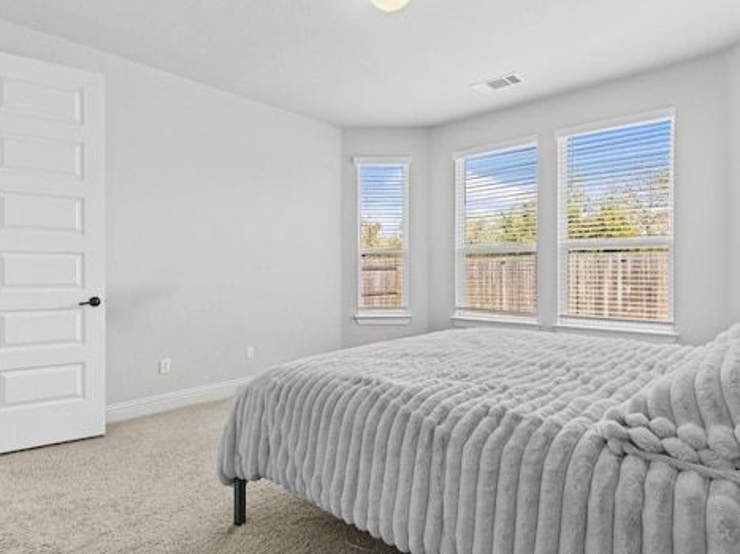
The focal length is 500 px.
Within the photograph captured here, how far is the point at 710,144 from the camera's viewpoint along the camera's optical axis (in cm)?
368

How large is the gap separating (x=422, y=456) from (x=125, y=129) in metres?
3.31

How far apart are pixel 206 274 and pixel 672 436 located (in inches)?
143

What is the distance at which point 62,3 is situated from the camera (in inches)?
111

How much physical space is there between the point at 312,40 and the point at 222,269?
197cm

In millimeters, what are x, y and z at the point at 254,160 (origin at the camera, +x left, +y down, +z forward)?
(1046, -1044, 4462)

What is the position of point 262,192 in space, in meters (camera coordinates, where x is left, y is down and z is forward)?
(0.99, -0.77, 4.53)

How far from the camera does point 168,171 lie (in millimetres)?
3852

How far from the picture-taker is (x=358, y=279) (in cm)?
527

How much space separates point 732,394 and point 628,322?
3.26 meters

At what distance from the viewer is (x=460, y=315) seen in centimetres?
510

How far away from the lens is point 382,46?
3.41m

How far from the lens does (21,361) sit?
2880mm

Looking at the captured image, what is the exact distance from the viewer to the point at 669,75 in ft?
12.6

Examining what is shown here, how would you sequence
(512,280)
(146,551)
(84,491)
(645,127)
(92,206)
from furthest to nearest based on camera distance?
(512,280) → (645,127) → (92,206) → (84,491) → (146,551)

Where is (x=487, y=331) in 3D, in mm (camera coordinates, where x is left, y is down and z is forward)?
(-687, 324, 2985)

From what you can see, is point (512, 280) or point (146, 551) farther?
point (512, 280)

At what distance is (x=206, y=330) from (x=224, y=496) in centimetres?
199

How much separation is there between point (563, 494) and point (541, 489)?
51mm

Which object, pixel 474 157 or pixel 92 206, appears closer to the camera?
pixel 92 206

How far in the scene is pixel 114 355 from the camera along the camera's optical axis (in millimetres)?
3536

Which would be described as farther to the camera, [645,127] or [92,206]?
[645,127]

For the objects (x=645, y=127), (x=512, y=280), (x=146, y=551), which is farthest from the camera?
(x=512, y=280)
